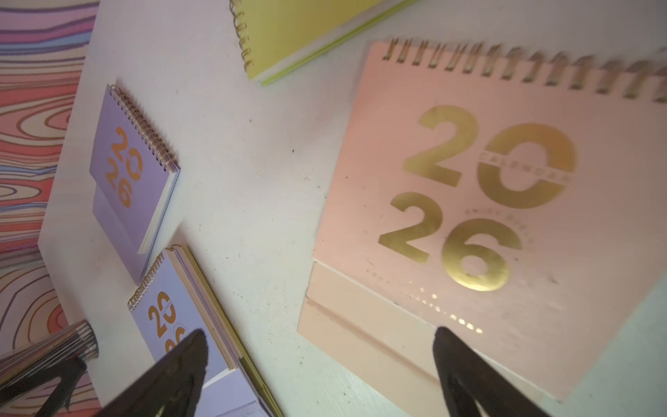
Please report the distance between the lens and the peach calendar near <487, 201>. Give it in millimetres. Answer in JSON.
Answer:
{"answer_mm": 132}
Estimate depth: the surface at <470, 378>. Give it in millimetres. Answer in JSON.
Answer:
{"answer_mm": 76}
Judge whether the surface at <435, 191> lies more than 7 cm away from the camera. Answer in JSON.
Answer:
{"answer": true}
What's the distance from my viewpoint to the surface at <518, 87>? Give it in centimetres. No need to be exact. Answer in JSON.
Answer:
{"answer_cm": 12}
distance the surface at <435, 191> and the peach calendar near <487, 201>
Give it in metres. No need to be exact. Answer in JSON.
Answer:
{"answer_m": 0.03}
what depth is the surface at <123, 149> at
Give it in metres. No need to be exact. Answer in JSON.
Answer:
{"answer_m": 0.29}
